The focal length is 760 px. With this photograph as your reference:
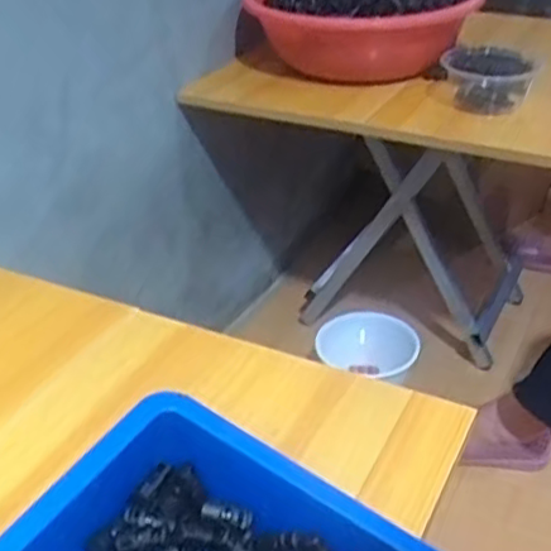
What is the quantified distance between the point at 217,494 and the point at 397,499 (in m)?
0.170

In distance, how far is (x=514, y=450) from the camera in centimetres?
115.9

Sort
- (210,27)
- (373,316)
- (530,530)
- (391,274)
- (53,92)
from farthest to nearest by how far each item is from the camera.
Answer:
(391,274)
(373,316)
(210,27)
(530,530)
(53,92)

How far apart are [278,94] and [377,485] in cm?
87.7

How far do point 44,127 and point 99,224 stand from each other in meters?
0.190

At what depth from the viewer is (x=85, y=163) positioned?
1041 mm

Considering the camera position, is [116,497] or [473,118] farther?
[473,118]

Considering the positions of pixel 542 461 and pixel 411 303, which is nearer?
pixel 542 461

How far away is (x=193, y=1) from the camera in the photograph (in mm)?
1137

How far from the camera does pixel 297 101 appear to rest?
1.283m

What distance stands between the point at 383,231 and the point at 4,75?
74.7cm

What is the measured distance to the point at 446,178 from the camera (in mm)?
1485

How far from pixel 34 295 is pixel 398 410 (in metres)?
0.349

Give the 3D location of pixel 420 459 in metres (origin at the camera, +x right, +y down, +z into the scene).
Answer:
(0.103, 0.131, 0.533)

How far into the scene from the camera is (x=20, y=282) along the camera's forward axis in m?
0.711

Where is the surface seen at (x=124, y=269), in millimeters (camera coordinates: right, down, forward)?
(-234, -9, 1182)

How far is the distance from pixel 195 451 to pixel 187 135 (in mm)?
881

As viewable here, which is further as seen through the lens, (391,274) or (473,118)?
(391,274)

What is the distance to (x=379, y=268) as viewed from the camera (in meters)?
1.534

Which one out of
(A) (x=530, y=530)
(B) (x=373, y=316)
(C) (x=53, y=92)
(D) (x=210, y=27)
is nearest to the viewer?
(C) (x=53, y=92)

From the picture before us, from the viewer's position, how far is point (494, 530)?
1072 millimetres

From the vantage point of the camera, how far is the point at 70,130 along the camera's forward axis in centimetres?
99.6

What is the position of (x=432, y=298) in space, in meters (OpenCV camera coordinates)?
(0.321, 0.048, 1.540)
